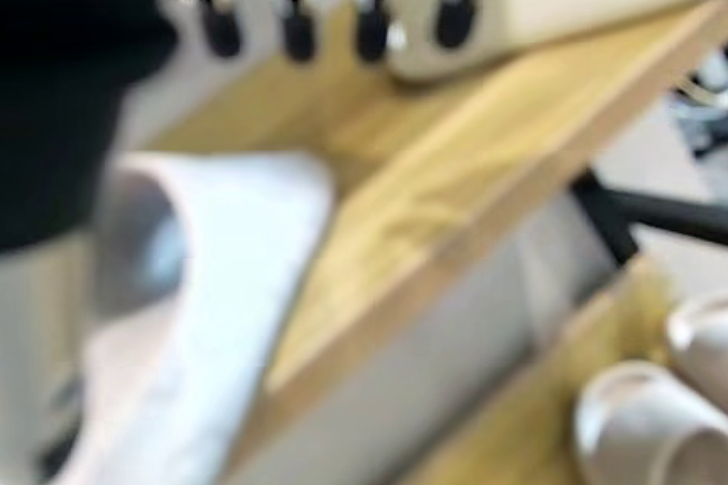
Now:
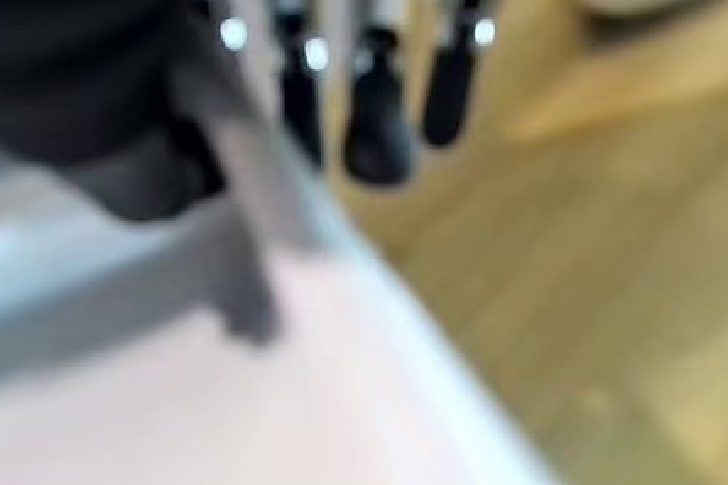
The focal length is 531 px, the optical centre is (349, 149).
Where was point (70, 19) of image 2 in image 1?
on the gripper
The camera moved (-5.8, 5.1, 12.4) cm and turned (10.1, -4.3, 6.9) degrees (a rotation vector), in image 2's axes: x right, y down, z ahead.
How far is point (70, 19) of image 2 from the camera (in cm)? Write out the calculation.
In image 1: it moves with the camera, so can't triangulate
Depth ≈ 5.7 cm
